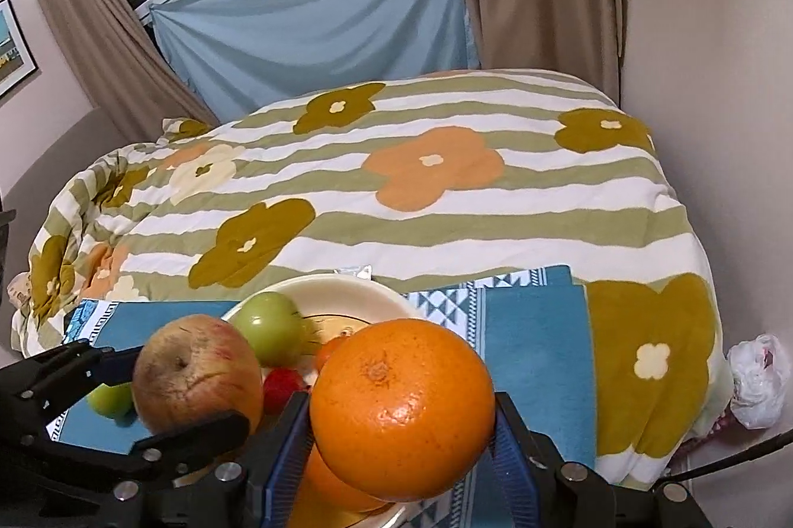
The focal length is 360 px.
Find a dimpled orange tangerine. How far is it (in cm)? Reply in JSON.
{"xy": [402, 400], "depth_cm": 8.9}
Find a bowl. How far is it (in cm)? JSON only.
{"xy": [336, 303], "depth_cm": 26.8}
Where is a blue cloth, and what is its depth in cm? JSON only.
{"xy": [366, 7], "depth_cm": 98.6}
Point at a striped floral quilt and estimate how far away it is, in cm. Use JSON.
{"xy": [442, 178], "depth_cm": 65.4}
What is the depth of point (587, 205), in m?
0.518
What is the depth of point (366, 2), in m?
0.966
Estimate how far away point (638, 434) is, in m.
0.351
